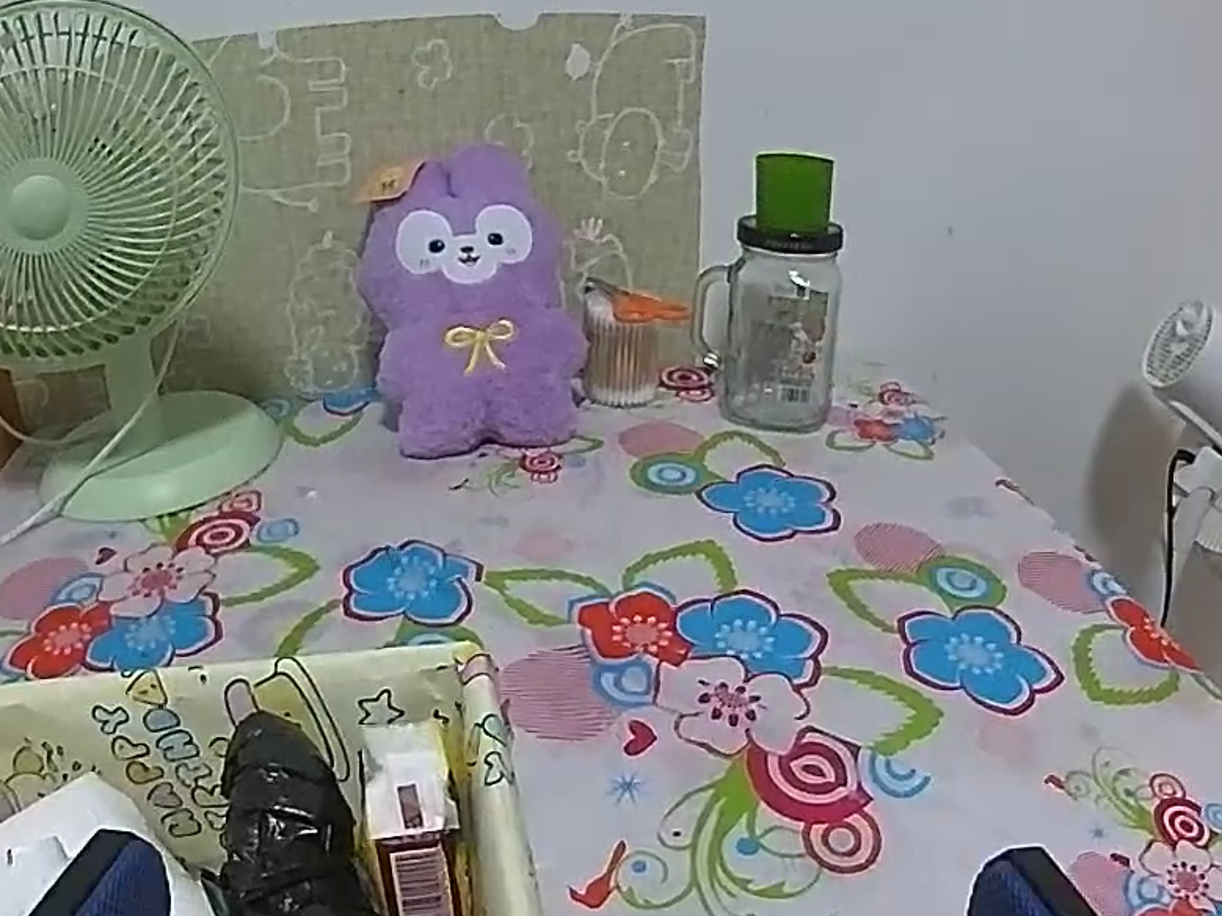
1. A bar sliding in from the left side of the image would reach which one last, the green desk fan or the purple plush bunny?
The purple plush bunny.
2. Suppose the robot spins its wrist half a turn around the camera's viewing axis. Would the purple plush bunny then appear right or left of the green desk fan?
Left.
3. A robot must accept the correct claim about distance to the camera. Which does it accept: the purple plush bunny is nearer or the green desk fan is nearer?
The green desk fan is nearer.
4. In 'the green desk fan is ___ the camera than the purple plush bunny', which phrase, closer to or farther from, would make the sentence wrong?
Farther from.
